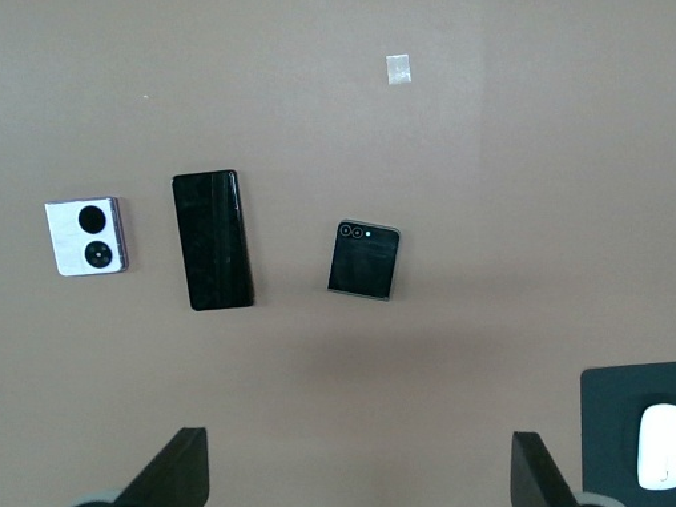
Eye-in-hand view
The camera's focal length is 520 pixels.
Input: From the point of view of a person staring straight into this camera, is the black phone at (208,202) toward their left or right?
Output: right
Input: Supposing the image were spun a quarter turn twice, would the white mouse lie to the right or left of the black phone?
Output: left
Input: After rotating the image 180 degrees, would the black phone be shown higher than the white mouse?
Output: no
